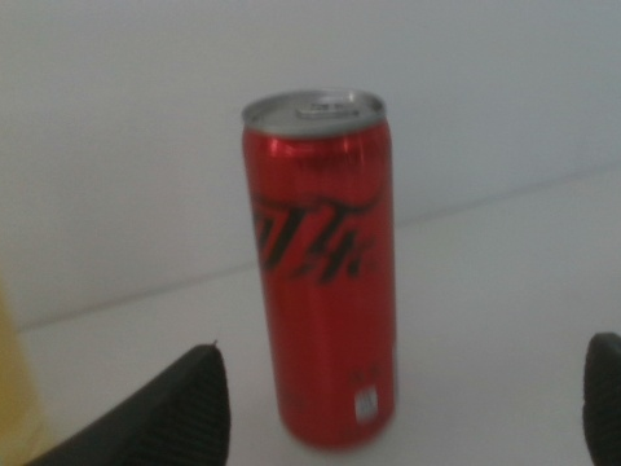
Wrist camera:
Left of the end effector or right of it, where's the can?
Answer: left
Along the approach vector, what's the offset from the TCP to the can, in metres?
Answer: 0.094 meters
